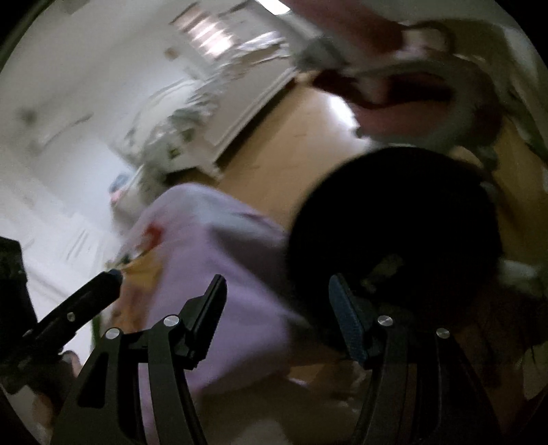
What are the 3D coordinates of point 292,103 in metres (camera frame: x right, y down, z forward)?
(0.172, -1.247, 1.831)

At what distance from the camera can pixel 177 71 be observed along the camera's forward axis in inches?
108.72

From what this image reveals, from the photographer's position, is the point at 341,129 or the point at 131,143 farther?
the point at 131,143

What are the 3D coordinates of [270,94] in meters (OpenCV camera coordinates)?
(-0.048, -1.417, 1.911)

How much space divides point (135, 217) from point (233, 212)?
280.5 centimetres

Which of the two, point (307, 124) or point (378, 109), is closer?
point (378, 109)

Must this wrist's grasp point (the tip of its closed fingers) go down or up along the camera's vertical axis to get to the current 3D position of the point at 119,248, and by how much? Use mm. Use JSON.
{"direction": "down", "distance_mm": 167}

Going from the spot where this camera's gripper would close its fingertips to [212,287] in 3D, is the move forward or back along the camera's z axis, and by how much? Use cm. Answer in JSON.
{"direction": "back", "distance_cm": 2.8}

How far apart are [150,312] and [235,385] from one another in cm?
14.4

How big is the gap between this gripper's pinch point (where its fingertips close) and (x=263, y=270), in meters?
0.167

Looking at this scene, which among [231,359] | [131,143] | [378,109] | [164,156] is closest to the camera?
[231,359]

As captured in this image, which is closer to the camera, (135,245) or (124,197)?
(135,245)

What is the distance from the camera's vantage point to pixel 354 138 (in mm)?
1069

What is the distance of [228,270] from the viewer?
22.2 centimetres

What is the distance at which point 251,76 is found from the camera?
168.1 centimetres

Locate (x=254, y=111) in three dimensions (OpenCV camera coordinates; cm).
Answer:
(-20.2, -115.5, 183.9)

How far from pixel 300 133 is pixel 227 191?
71.0 centimetres

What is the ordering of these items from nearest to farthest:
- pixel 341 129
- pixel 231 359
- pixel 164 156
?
pixel 231 359
pixel 341 129
pixel 164 156

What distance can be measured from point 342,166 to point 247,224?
17.6 centimetres

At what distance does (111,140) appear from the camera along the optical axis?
2415 mm

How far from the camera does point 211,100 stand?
1.474 meters

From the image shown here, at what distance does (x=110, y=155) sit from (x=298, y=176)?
10.061 ft

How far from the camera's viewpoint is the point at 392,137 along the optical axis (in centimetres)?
40.3

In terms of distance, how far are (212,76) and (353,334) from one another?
206.9cm

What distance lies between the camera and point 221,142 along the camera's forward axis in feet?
5.570

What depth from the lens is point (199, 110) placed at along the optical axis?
1430 mm

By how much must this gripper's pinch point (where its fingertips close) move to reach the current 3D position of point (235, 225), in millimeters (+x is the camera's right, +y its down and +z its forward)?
(-56, -42, 160)
